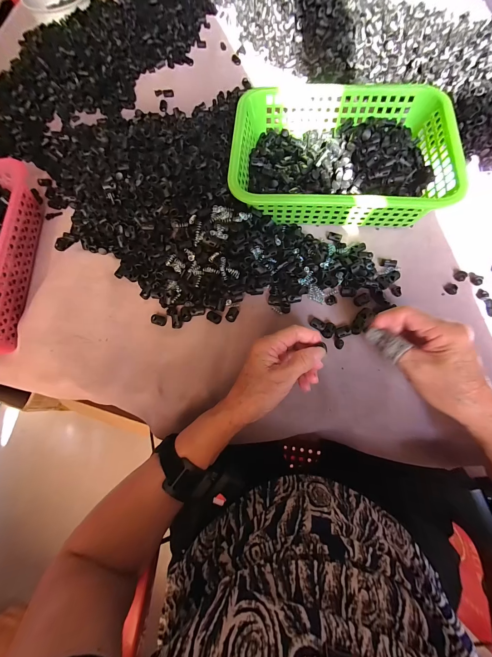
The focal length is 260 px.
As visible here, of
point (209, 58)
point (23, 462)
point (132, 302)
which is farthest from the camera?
point (23, 462)

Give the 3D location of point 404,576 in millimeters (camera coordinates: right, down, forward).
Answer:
(154, 241, 253)

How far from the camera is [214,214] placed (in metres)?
0.36

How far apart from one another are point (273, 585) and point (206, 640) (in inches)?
2.87

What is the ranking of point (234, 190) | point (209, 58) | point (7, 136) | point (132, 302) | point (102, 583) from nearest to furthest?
point (102, 583) → point (234, 190) → point (132, 302) → point (7, 136) → point (209, 58)

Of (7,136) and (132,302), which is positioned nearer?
(132,302)

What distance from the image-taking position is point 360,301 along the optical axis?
353 millimetres

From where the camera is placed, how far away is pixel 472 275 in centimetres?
36.6

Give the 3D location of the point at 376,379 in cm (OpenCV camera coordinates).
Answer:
(16.4, 6.4, 32.5)

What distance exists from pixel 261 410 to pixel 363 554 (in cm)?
17.1

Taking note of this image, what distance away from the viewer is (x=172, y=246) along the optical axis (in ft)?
1.21

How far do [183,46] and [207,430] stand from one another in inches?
30.75

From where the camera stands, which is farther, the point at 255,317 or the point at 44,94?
the point at 44,94

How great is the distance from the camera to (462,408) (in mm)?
229

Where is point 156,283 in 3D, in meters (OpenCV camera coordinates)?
(-0.131, -0.066, 0.381)

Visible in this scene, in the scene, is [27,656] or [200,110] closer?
[27,656]

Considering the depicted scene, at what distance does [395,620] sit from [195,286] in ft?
1.25

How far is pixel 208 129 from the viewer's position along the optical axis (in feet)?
1.49

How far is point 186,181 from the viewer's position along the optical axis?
378 millimetres

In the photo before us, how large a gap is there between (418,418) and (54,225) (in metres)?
0.61

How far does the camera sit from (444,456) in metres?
0.33

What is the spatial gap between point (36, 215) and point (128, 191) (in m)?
0.17

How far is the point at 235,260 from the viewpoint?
35.3 centimetres
